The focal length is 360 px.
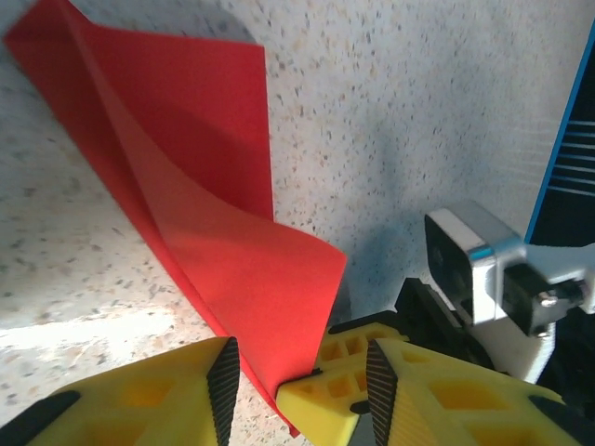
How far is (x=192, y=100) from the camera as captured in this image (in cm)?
11.9

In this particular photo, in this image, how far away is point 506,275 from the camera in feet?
0.439

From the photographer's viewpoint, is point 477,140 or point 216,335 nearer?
point 216,335

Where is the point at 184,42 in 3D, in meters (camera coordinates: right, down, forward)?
(-0.035, -0.056, 0.112)

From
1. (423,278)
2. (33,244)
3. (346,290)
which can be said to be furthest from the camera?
(423,278)

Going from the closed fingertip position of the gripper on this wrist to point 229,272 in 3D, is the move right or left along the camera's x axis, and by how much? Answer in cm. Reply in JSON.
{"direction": "left", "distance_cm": 2.6}

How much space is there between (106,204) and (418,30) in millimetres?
190

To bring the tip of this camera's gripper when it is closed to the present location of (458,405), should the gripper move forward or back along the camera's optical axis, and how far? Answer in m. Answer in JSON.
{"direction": "back", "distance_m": 0.022}

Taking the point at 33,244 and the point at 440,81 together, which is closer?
the point at 33,244

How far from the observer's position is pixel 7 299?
9.8cm

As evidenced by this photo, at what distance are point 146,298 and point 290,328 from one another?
0.189 ft

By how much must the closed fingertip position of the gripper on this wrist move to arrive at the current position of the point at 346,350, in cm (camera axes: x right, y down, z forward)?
(2.3, 2.9, 8.5)

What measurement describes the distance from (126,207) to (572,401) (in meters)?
0.218

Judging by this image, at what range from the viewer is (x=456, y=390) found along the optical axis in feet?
0.229

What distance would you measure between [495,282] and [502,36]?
250 millimetres

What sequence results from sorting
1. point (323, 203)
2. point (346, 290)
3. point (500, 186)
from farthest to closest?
point (500, 186) > point (346, 290) > point (323, 203)

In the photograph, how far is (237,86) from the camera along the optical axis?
129 mm

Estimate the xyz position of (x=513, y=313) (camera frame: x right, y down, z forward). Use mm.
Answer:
(83, 35, 137)

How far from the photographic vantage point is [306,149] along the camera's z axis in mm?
165

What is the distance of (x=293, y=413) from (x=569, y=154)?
0.659 meters

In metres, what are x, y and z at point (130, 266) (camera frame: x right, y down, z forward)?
(-0.055, 0.015, 0.120)

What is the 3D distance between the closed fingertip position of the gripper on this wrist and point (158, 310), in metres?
0.065

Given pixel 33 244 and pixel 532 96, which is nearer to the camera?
pixel 33 244

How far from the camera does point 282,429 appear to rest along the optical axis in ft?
0.681

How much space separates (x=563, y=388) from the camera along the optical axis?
0.177 meters

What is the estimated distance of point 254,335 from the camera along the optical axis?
14.9 centimetres
